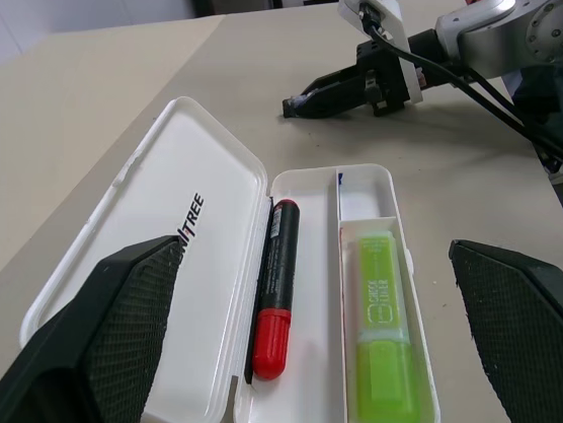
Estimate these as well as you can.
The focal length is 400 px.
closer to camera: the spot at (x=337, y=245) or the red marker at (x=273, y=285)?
The red marker at (x=273, y=285)
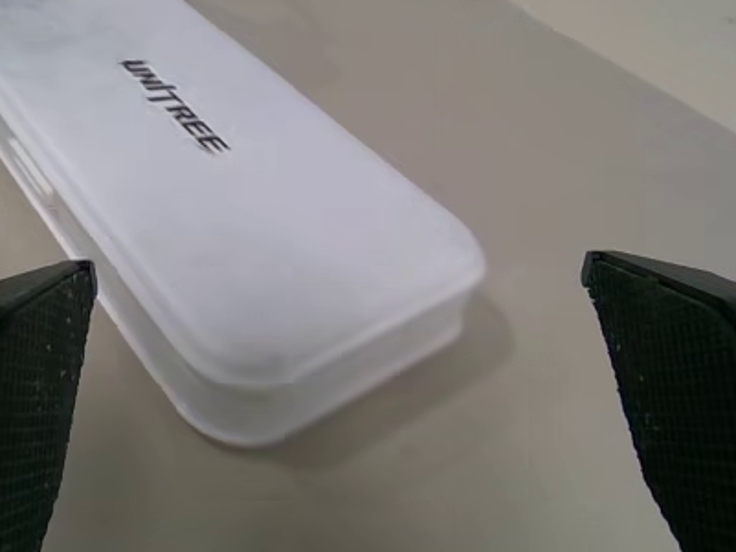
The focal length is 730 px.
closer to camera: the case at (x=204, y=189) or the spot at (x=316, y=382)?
The spot at (x=316, y=382)
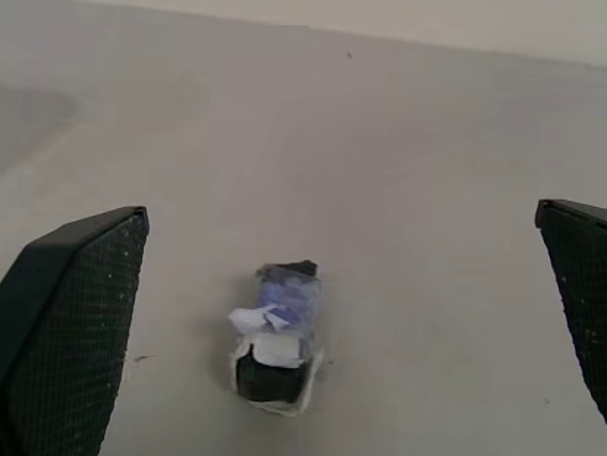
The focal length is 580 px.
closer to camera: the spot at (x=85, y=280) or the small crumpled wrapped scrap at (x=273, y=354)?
The spot at (x=85, y=280)
